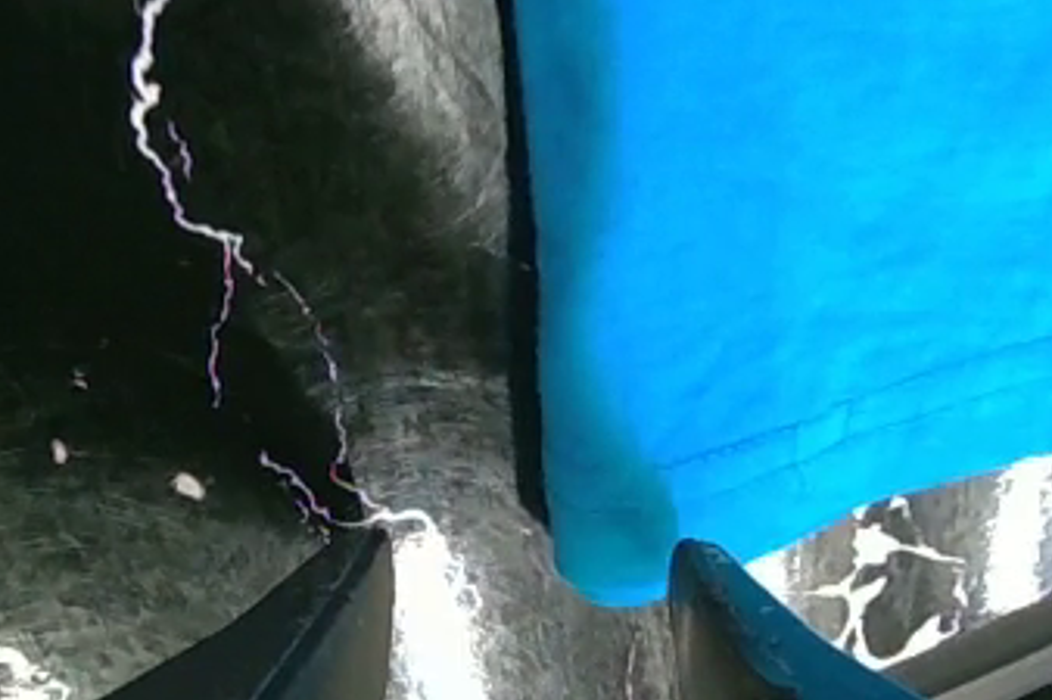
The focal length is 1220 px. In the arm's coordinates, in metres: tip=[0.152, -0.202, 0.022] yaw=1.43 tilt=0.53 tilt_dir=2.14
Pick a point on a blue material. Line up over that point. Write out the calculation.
Blue material: pixel (966, 79)
Where the gripper would land: (485, 512)
Offset right in the image ≈ 0.062 m
Offset up in the image ≈ 0.053 m
Image right, in the arm's axes = (cos(yaw), sin(yaw)) = (cos(1.43), sin(1.43)) = (0.140, 0.990)
Image up, in the arm's axes = (-sin(yaw), cos(yaw)) = (-0.990, 0.140)
Move = offset right × image right + offset up × image up = 0.062 × (0.140, 0.990) + 0.053 × (-0.990, 0.140) = (-0.044, 0.069) m
Target = tip + move = (0.152, -0.202) + (-0.044, 0.069) = (0.108, -0.133) m
Distance to move = √((-0.044)² + 0.069²) = 0.082 m
Lined up before the move (within 0.02 m)? 0.082 ≥ 0.02, so no
